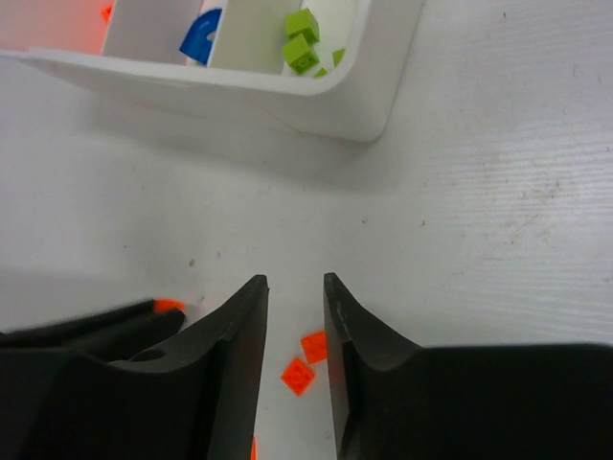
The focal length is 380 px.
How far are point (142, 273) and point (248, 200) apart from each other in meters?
0.108

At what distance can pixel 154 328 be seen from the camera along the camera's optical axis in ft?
0.687

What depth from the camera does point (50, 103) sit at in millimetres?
362

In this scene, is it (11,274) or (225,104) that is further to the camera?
(11,274)

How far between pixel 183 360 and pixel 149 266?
0.239 metres

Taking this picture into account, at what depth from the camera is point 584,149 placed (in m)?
0.176

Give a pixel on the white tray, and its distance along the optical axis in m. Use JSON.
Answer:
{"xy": [286, 97], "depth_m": 0.148}

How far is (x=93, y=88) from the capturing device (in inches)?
11.36

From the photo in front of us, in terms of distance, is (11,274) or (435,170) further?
(11,274)

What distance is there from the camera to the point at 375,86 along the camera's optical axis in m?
0.170

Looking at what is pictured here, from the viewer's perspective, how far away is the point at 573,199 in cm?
17.7

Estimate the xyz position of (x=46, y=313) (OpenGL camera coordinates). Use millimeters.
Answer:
(-235, -73, -336)

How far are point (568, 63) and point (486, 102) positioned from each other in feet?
0.128

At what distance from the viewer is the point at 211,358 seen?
71 mm

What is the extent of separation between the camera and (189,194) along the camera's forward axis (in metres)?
0.277

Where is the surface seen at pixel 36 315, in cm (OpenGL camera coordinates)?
(-24.7, -7.6, -34.1)

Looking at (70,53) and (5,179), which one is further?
(5,179)

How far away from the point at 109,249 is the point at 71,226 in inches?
2.22
